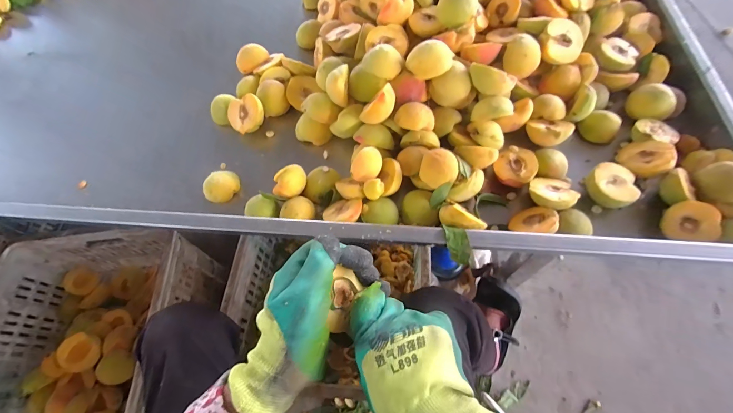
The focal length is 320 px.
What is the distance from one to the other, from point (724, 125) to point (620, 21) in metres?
0.242

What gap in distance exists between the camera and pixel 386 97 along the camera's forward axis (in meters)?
0.466

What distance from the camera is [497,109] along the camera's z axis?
0.479 metres

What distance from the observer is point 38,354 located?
682 millimetres

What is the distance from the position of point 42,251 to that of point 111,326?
22.4 centimetres

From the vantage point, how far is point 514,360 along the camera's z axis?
745 mm

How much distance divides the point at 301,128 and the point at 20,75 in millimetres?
703

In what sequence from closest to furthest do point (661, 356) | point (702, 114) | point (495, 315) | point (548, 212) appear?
point (548, 212) < point (702, 114) < point (495, 315) < point (661, 356)

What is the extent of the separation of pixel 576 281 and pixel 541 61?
22.76 inches

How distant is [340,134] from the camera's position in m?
0.536

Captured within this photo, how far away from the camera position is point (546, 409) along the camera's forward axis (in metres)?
0.702

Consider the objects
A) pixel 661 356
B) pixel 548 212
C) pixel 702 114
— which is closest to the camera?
pixel 548 212

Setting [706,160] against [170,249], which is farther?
[170,249]

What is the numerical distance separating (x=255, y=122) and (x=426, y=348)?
47.5cm

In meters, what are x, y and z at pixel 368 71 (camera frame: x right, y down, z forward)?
(0.004, -0.212, 0.508)

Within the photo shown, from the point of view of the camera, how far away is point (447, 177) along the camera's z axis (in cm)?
43.9

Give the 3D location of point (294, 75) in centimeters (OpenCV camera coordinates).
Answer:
(-13.4, -24.5, 60.0)

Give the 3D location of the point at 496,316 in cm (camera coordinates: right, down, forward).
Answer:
(27.2, 23.0, 67.5)

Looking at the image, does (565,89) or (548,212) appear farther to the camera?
(565,89)

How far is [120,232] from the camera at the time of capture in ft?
2.147

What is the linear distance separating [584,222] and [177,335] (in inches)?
21.21

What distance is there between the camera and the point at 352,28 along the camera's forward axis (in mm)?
600

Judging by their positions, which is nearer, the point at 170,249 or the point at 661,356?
the point at 170,249
